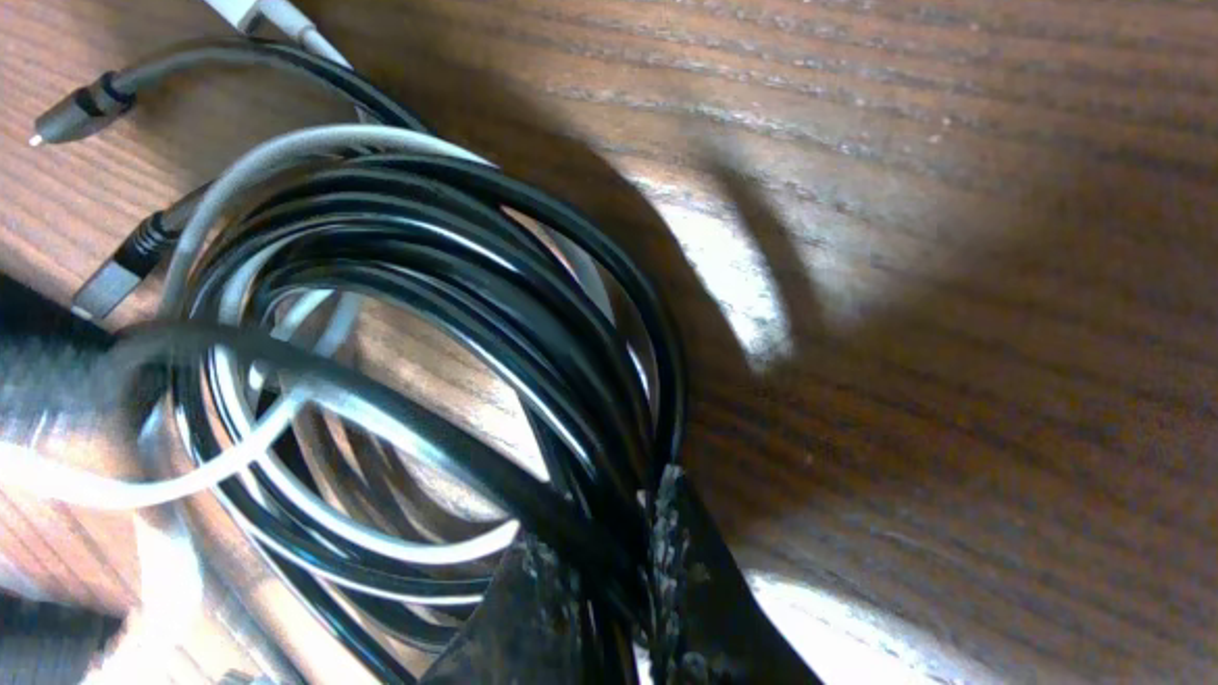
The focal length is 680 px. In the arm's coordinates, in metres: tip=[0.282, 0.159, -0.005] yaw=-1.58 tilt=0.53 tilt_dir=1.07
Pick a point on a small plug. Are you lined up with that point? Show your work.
Small plug: at (96, 103)
Spot straight below the gripper: (622, 528)
Offset right in the picture ≈ -0.118 m
Offset up in the picture ≈ 0.067 m
Picture right, in the arm's axes = (cos(yaw), sin(yaw)) = (cos(-1.58), sin(-1.58)) = (-0.009, -1.000)
Picture up, in the arm's axes = (-sin(yaw), cos(yaw)) = (1.000, -0.009)
Move = offset right × picture right + offset up × picture up = -0.118 × (-0.009, -1.000) + 0.067 × (1.000, -0.009) = (0.068, 0.117) m
Target = tip + move = (0.282, 0.159) + (0.068, 0.117) = (0.350, 0.276) m
Length of the move = √(0.068² + 0.117²) = 0.135 m
Lined up (within 0.02 m)? 0.135 ≥ 0.02, so no
